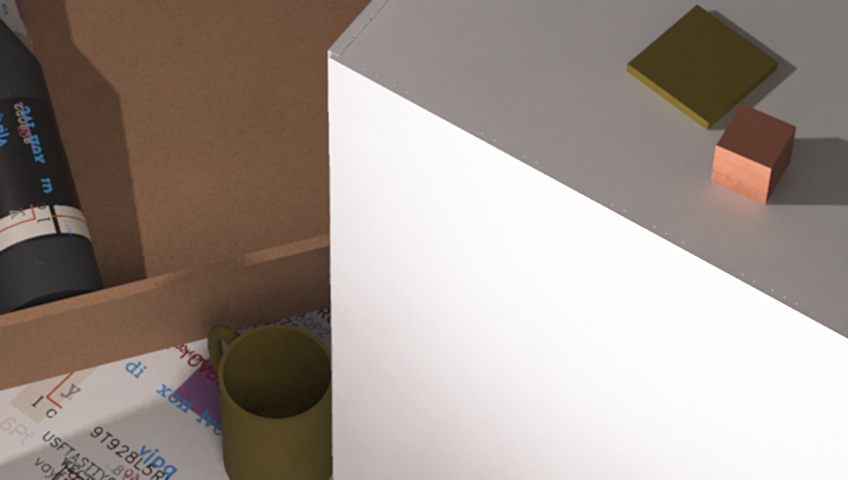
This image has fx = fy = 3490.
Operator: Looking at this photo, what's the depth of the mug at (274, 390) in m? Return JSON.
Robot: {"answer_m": 2.37}
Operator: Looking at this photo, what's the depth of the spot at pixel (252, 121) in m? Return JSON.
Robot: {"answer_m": 2.54}
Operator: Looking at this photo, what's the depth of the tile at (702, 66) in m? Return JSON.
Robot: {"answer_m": 1.76}
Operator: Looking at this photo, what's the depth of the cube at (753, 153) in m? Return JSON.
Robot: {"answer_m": 1.70}
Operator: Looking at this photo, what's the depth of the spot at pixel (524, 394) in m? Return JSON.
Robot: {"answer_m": 1.89}
